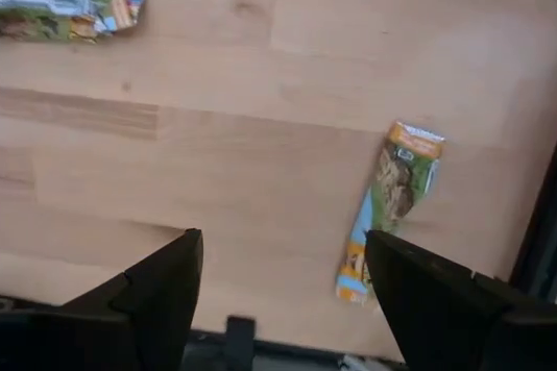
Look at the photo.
Does the extended centerline of the gripper come within 5 cm of the tan-green bar @ <392, 208>? Yes or no?
no
How far does the arm still need to advance before the fingertips are even with the tan-green bar @ <392, 208>?
13.4 cm.
